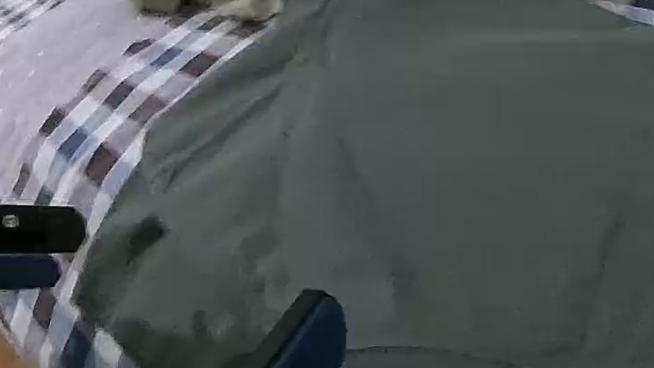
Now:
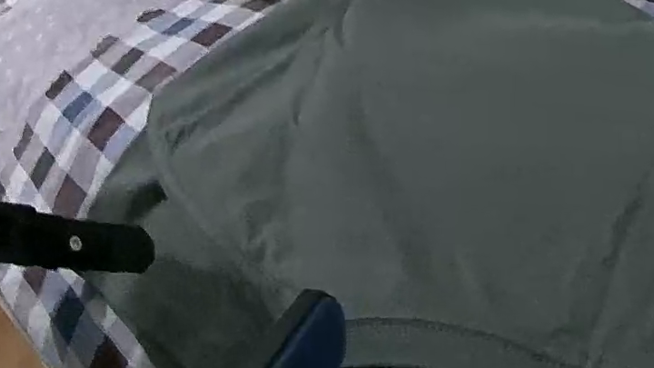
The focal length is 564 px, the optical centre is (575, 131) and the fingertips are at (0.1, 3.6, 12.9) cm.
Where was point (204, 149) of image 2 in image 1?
[199, 183]
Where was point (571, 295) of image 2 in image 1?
[559, 312]
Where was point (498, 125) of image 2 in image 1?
[482, 145]
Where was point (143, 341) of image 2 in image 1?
out of view
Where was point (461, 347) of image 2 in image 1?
out of view
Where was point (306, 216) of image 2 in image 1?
[301, 245]
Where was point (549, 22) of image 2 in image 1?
[530, 35]
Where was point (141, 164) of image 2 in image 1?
[138, 201]
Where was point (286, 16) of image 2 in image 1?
[272, 43]
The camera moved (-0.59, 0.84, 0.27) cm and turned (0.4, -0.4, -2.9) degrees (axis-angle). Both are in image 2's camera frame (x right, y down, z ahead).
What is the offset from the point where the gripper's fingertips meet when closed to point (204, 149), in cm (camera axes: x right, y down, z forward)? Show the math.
Match in image 1: (199, 183)
Lens distortion: too large to triangulate
Estimated depth ≈ 21.8 cm
Right of the camera ≈ -17.0 cm
Down from the camera ≈ 0.8 cm
Offset = (right, down, depth) - fingertips = (-17.0, 0.8, 21.8) - (0.1, 3.6, 12.9) = (-17.1, -2.8, 8.9) cm
Between the fingers? no
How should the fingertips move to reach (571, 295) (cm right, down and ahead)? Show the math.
Match in image 1: (559, 312)
Lens distortion: too large to triangulate
Estimated depth ≈ 18.1 cm
Right of the camera = (x - centre x) · depth / focal length = (571 - 575) · 18.1 / 564 = -0.1 cm
Down from the camera = (y - centre y) · depth / focal length = (295 - 131) · 18.1 / 564 = 5.3 cm
Offset = (right, down, depth) - fingertips = (-0.1, 5.3, 18.1) - (0.1, 3.6, 12.9) = (-0.2, 1.7, 5.2) cm
Between the fingers? no
